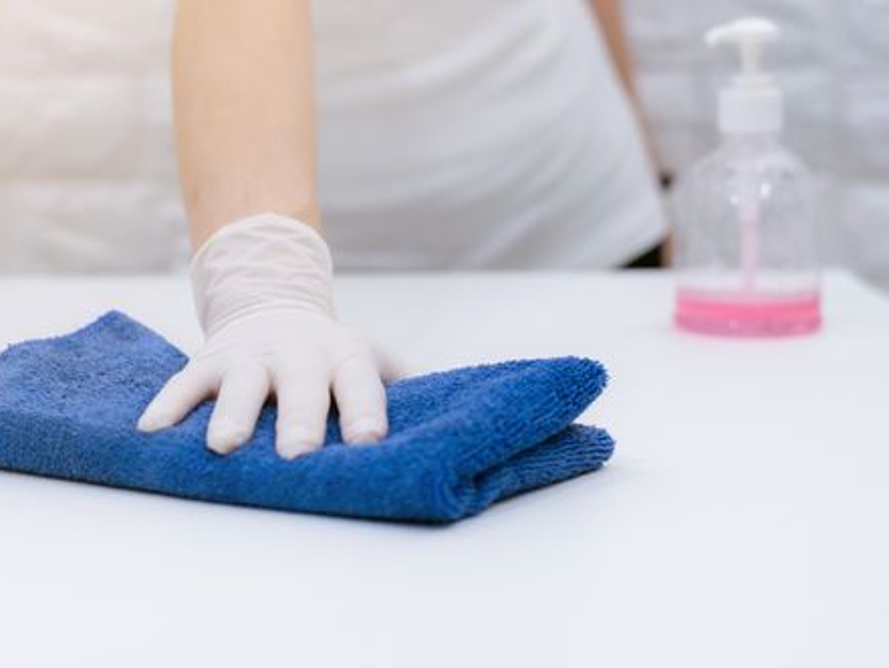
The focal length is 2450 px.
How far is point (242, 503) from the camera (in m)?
1.054
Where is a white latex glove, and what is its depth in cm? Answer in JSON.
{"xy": [273, 344], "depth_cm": 112.4}
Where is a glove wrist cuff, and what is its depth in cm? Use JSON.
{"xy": [261, 271], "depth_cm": 120.5}
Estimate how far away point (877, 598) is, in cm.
95.6
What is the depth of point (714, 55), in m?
1.859
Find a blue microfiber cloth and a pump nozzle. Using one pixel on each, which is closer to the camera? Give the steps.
Blue microfiber cloth: at (375, 481), depth ~ 101.2 cm
Pump nozzle: at (750, 79), depth ~ 141.4 cm
Depths: 101.2 < 141.4
Closer: blue microfiber cloth
